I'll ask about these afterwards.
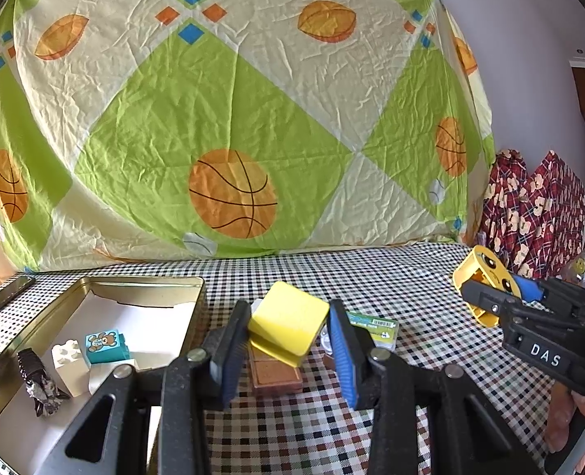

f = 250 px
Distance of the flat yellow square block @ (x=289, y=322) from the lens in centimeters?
10.4
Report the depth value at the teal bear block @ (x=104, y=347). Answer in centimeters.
16.5
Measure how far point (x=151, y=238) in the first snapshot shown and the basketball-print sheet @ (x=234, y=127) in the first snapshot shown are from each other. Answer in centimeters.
25.0
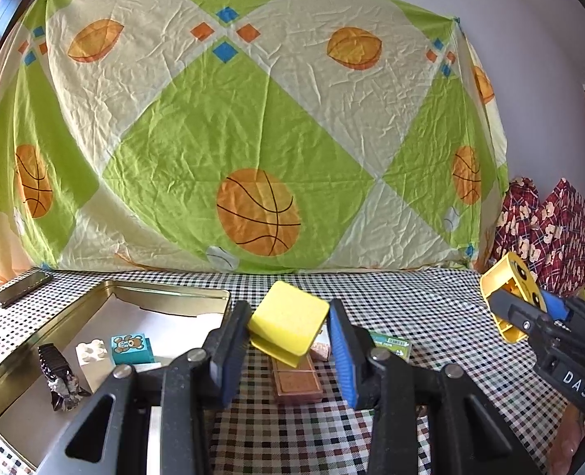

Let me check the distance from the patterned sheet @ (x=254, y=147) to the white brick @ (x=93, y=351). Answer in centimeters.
38.1
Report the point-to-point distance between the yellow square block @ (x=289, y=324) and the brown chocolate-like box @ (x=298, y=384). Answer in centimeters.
13.5
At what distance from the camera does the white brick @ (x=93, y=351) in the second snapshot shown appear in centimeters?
15.5
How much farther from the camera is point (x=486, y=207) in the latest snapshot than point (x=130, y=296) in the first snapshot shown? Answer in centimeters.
32.6
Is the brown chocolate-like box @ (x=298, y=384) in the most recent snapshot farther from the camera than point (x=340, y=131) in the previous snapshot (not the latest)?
Nope.
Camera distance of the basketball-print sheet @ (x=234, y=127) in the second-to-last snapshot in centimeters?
38.3
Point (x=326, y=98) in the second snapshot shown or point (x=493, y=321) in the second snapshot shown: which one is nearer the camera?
point (x=493, y=321) in the second snapshot shown
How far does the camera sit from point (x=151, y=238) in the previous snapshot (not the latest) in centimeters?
41.5
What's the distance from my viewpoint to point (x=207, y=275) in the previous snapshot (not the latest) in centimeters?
40.2
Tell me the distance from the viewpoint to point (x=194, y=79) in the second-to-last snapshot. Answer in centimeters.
33.8
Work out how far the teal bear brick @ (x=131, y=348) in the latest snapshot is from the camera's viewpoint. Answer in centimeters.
18.4
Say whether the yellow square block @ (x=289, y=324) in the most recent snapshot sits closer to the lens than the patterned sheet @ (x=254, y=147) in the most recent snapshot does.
Yep.
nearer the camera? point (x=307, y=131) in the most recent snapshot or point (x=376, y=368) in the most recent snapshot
point (x=376, y=368) in the most recent snapshot
